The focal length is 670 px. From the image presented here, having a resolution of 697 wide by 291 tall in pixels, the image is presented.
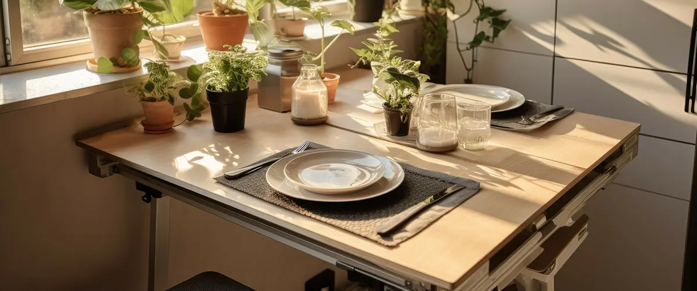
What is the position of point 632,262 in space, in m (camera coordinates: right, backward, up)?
(1.06, -2.49, -0.44)

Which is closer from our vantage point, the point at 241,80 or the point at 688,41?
the point at 241,80

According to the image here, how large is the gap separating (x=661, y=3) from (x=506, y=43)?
0.62 m

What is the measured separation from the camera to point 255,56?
5.89 feet

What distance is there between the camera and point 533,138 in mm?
1741

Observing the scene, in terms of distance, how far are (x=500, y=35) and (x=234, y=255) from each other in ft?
4.54

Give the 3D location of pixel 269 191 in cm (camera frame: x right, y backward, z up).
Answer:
(-16, -138, -10)

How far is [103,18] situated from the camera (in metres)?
1.73

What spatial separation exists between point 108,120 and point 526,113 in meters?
1.14

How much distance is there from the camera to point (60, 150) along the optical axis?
63.8 inches

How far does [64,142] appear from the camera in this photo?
5.35ft

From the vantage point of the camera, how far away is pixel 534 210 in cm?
129

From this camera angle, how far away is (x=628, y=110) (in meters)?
2.40

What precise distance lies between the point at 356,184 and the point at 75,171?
76 cm

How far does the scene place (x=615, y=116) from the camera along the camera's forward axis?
2436 millimetres

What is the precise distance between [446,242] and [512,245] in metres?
0.18

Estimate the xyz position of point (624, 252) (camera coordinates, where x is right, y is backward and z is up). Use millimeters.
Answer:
(1039, -2508, -401)

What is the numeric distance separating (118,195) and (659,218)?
184cm

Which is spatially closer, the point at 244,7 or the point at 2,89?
the point at 2,89

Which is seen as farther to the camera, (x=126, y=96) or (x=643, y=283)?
(x=643, y=283)

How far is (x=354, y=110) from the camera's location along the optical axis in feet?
6.57
